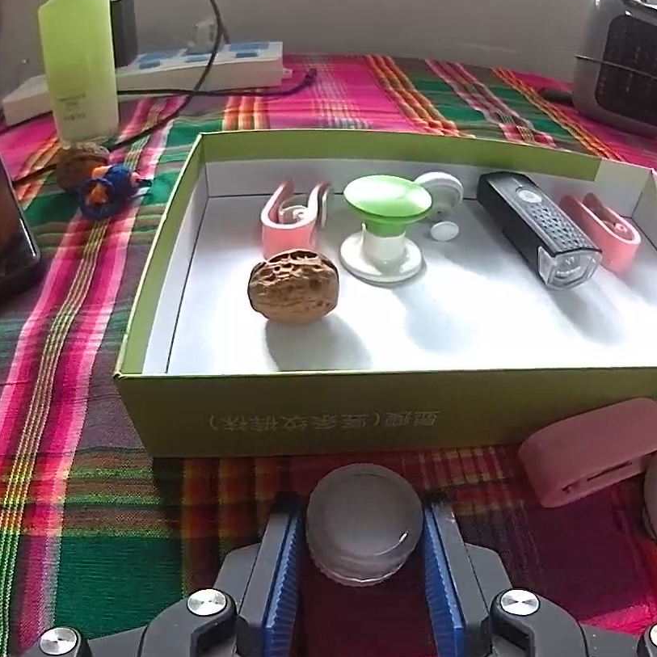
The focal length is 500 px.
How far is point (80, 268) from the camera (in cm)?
19.0
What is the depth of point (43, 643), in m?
0.06
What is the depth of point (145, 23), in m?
0.42
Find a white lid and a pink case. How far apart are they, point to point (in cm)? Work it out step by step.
White lid: at (362, 511), depth ≈ 11.2 cm
Pink case: at (595, 450), depth ≈ 12.4 cm
Difference in the image plane ≈ 6.5 cm
Depth difference = 12.4 - 11.2 = 1.2 cm
Straight-line distance = sqrt(difference in the image plane^2 + depth difference^2) = sqrt(6.5^2 + 1.2^2) = 6.6 cm
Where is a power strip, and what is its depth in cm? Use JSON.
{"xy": [254, 63], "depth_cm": 33.2}
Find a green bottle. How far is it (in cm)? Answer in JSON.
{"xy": [79, 77], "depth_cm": 23.4}
